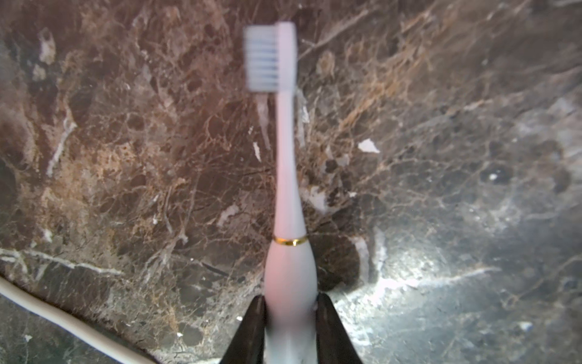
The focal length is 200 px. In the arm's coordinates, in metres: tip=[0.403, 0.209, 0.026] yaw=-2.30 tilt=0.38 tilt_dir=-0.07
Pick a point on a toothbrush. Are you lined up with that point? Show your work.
Toothbrush: at (269, 41)
Spot straight below the gripper: (289, 303)
Error right in the image ≈ -0.010 m
Error up in the image ≈ 0.108 m
Image right, in the arm's axes = (cos(yaw), sin(yaw)) = (cos(-2.30), sin(-2.30)) = (-0.666, -0.746)
Image up, in the arm's axes = (-sin(yaw), cos(yaw)) = (0.746, -0.666)
Move = error right × image right + error up × image up = -0.010 × (-0.666, -0.746) + 0.108 × (0.746, -0.666) = (0.087, -0.064) m
New position = tip + move = (0.403, 0.209) + (0.087, -0.064) = (0.490, 0.145) m
Distance to move = √(0.087² + (-0.064)²) = 0.108 m
Lined up (within 0.02 m)? 0.108 ≥ 0.02, so no
